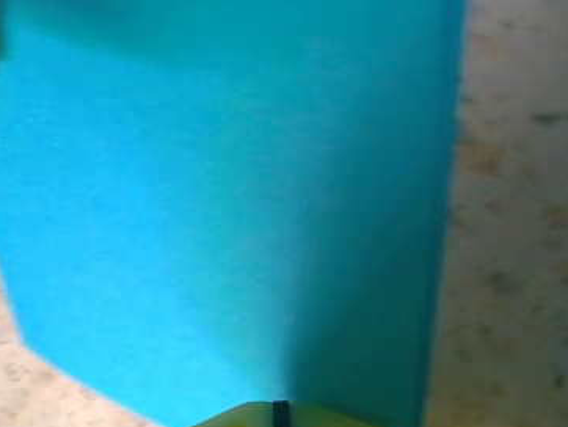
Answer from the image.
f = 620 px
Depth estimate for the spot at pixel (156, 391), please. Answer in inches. approximately 4.9 in
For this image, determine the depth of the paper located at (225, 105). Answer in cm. approximately 7.3 cm
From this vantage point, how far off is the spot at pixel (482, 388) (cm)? approximately 7.4 cm
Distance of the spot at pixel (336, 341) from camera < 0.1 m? yes
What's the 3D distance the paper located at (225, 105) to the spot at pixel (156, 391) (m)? approximately 0.073 m
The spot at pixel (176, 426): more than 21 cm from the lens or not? no
